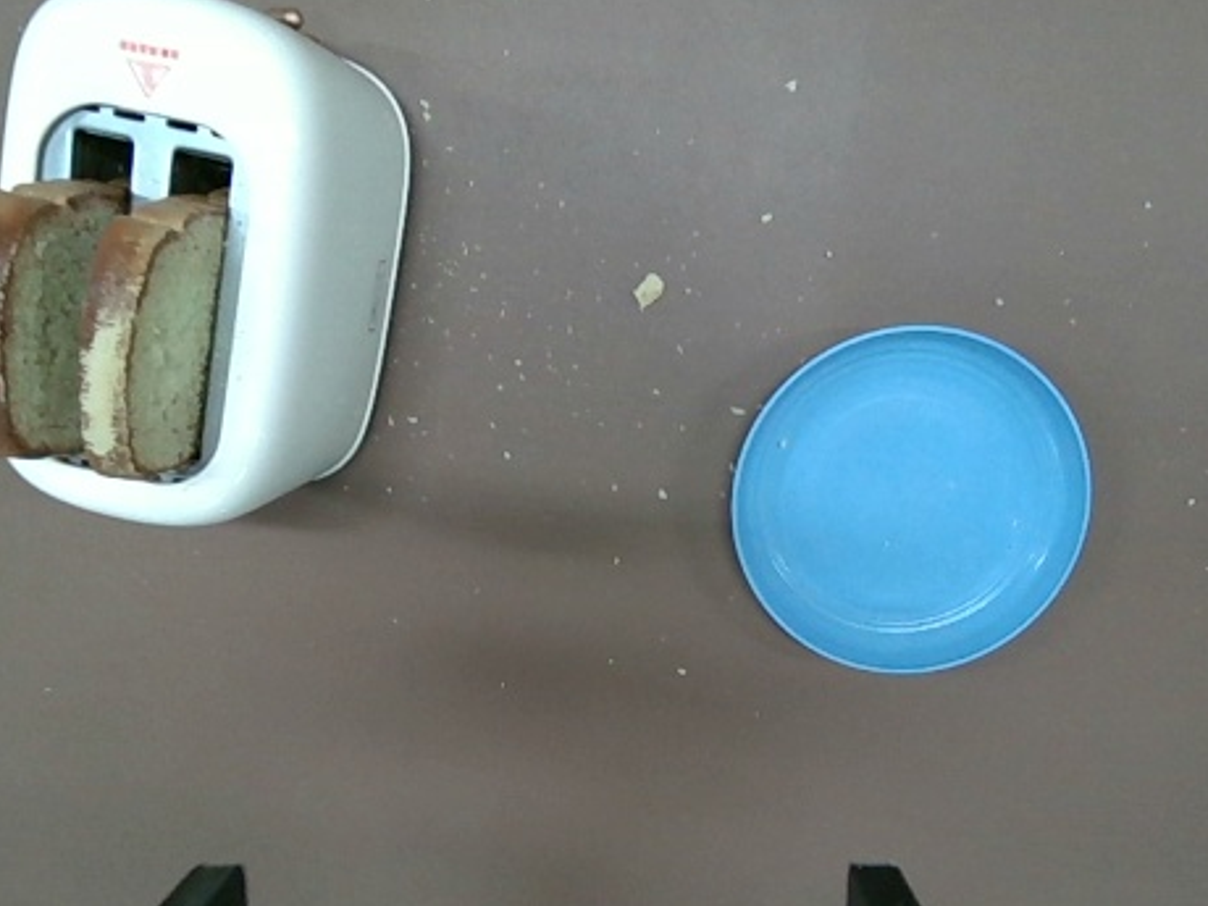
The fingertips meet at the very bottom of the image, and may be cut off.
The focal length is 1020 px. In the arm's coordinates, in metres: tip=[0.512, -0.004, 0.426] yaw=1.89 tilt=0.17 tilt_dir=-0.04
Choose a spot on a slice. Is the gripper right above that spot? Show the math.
Slice: at (24, 248)
Where the gripper would land: (641, 427)
Error right in the image: about -0.211 m
Error up in the image: about 0.104 m
Image right, in the arm's axes = (cos(yaw), sin(yaw)) = (cos(1.89), sin(1.89)) = (-0.314, 0.949)
Image up, in the arm's axes = (-sin(yaw), cos(yaw)) = (-0.949, -0.314)
Move = error right * image right + error up * image up = -0.211 * (-0.314, 0.949) + 0.104 * (-0.949, -0.314) = (-0.032, -0.233) m
Goal = tip + move = (0.512, -0.004) + (-0.032, -0.233) = (0.480, -0.237) m
Distance to move = sqrt((-0.032)^2 + (-0.233)^2) = 0.235 m
Lined up (within 0.02 m)? 0.235 >= 0.02, so no
